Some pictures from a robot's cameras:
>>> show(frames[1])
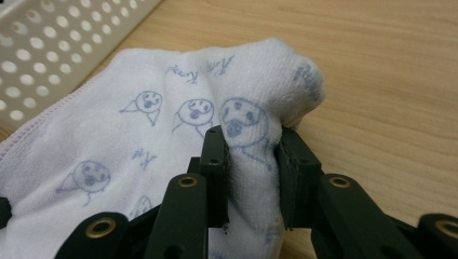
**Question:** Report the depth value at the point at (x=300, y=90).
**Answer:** 8.7 cm

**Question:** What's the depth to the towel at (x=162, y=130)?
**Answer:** 12.0 cm

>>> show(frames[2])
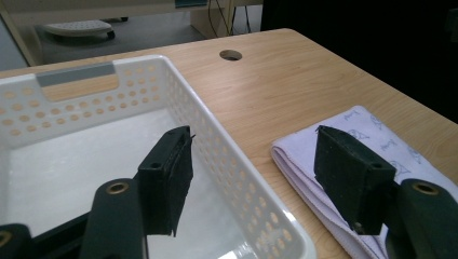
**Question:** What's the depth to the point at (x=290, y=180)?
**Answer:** 27.2 cm

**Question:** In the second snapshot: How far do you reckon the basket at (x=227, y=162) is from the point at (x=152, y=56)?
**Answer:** 17.9 cm

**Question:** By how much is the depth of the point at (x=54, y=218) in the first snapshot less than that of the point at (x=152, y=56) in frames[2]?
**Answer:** 19.4 cm

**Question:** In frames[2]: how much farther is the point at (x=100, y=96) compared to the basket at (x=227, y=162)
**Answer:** 7.3 cm

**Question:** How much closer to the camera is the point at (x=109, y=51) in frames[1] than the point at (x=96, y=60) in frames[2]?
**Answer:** 17.2 cm

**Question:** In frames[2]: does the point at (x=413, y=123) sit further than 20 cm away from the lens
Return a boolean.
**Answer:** true

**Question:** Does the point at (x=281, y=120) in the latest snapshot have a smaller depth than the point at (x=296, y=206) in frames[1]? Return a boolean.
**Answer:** false

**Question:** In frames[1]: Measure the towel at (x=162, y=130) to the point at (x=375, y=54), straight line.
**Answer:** 15.2 cm

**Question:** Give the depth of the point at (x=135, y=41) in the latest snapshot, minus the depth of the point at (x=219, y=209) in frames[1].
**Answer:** 161.0 cm

